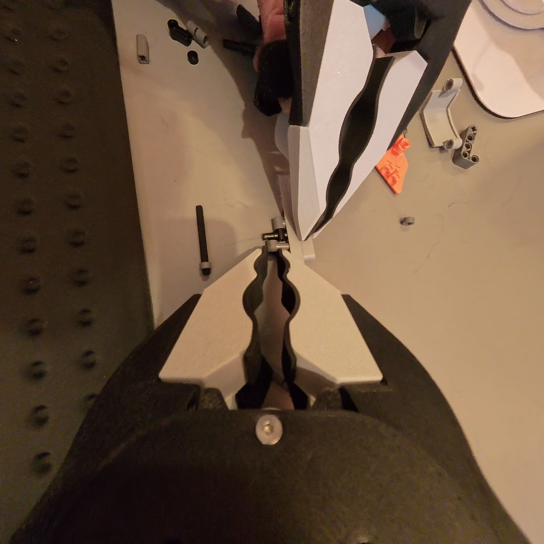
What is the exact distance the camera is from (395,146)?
0.171 metres

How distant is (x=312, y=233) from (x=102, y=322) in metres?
0.132

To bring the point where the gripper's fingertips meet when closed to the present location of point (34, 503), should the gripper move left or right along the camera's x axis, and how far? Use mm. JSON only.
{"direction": "left", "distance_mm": 112}

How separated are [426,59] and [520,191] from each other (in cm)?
15.1

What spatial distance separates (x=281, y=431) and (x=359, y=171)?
0.129 m

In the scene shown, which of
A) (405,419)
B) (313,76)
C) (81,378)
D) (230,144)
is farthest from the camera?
(230,144)

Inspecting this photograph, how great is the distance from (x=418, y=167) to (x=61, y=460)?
0.935 ft

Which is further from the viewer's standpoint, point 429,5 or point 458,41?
point 458,41

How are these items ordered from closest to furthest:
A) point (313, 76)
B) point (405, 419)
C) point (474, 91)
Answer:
point (405, 419) < point (313, 76) < point (474, 91)

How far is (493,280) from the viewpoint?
0.171 m

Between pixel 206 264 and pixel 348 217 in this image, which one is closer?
pixel 206 264

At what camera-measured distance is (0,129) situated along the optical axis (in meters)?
0.128

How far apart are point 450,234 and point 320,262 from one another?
0.346 ft

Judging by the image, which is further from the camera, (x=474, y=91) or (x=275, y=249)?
(x=474, y=91)

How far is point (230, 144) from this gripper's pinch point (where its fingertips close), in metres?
0.084

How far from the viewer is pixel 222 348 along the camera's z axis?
7.2cm

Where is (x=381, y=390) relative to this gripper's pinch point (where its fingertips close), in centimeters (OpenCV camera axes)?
(2.9, 4.6, -9.1)

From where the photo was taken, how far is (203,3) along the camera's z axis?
6.98 inches

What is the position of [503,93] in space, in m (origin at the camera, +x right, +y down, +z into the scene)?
(0.196, -0.151, 0.193)

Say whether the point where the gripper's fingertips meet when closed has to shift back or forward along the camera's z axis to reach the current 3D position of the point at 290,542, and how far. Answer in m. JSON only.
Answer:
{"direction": "back", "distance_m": 0.116}

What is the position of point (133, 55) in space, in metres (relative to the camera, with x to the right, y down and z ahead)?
(-0.101, -0.157, 0.165)

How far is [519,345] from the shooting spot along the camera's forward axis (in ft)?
0.545

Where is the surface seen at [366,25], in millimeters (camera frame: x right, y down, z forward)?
(37, -97, 90)

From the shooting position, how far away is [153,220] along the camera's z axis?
0.152m

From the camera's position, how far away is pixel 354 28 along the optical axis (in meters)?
0.089

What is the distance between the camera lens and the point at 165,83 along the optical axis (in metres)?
0.165

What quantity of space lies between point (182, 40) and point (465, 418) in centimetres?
33.4
